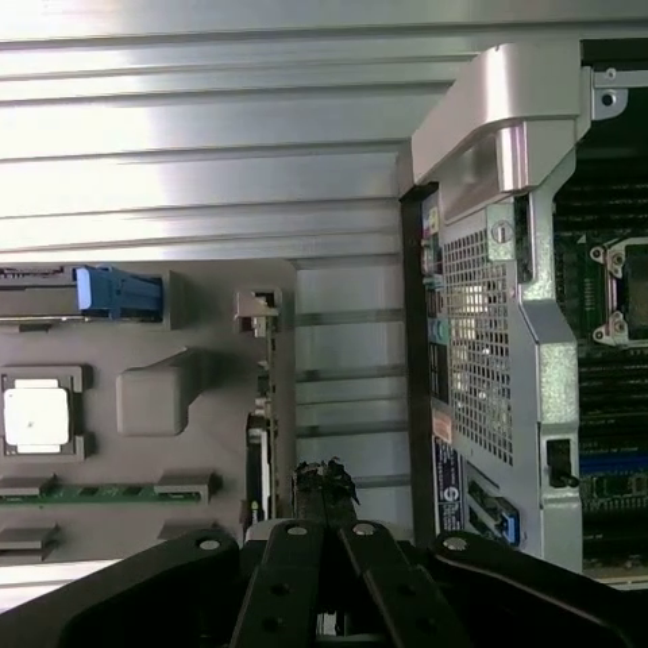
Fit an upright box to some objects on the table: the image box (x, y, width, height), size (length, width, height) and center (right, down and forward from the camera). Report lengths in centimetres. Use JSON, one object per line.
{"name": "silver computer case", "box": [400, 42, 191, 529], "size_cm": [20.9, 4.6, 16.9], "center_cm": [8.6, -0.8, 29.9]}

